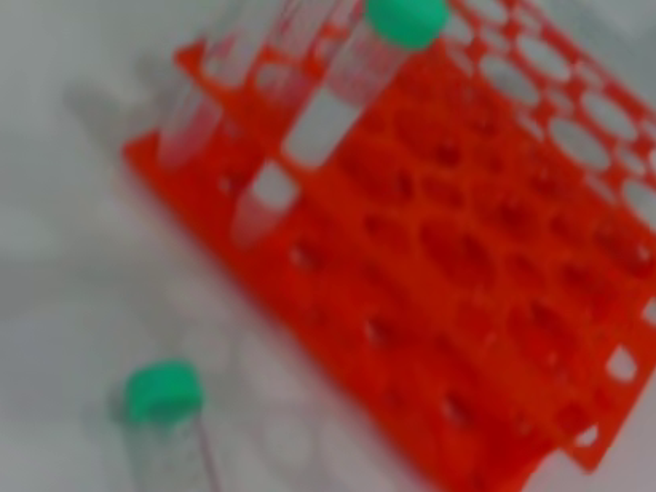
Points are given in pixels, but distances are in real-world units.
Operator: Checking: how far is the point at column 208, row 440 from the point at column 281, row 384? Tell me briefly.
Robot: About 36 millimeters apart.
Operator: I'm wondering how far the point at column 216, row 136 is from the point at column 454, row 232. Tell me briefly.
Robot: Approximately 87 millimeters.
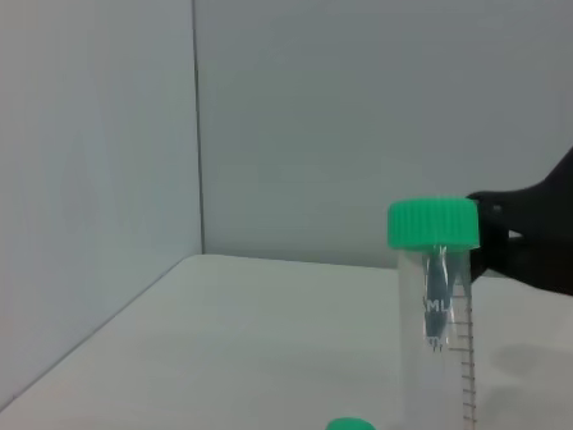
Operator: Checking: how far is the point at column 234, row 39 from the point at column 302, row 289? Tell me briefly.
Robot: About 261 millimeters apart.
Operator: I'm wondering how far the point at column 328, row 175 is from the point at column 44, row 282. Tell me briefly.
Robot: Approximately 336 millimeters.
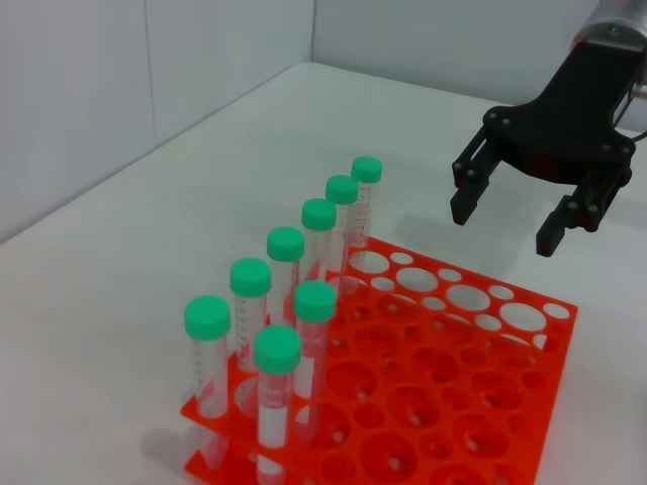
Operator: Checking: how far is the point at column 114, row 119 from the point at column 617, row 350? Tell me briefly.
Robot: About 474 millimeters apart.
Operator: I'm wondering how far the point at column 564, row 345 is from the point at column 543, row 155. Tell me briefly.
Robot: Approximately 122 millimeters.
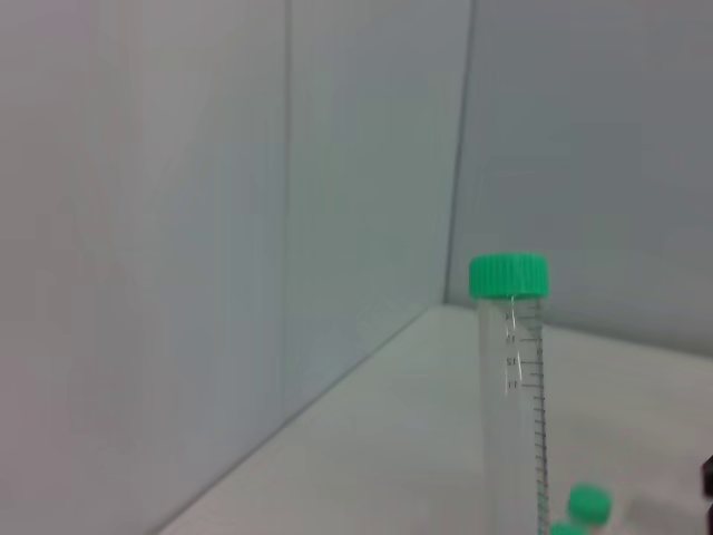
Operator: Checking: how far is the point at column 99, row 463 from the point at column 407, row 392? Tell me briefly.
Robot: About 352 millimeters apart.
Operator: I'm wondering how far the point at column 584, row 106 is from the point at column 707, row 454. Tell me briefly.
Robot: Approximately 384 millimeters.
